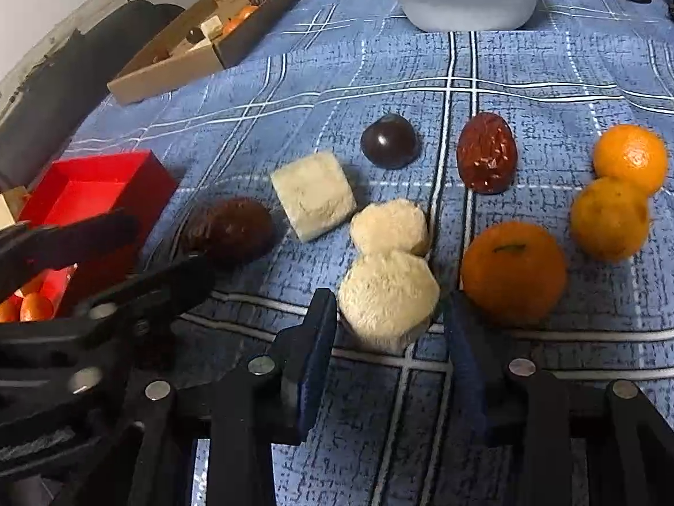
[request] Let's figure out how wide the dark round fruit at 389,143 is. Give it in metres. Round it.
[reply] approximately 0.03 metres
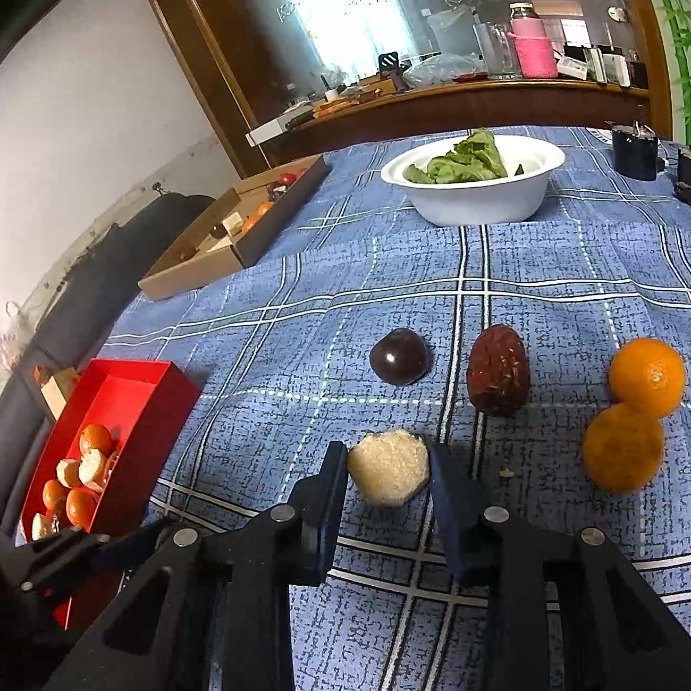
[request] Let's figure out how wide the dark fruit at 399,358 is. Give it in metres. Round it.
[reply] approximately 0.03 metres
